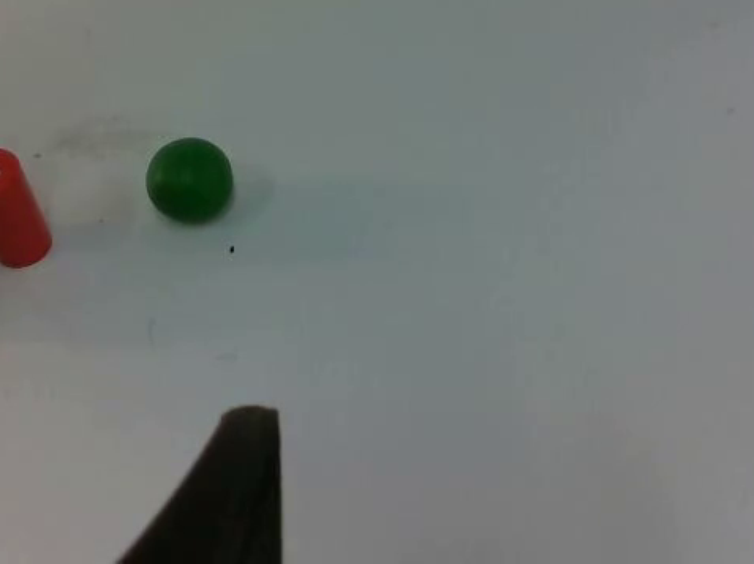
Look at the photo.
(1) To set a cup at the far left of the pair in the image, next to which object should it go, the green ball or the red cylinder at (x=3, y=209)?
Solution: the red cylinder
(2) Starting at the red cylinder at (x=3, y=209) and applying the offset to the green ball twice, on which side of the green ball do you land, right or left?
Solution: right
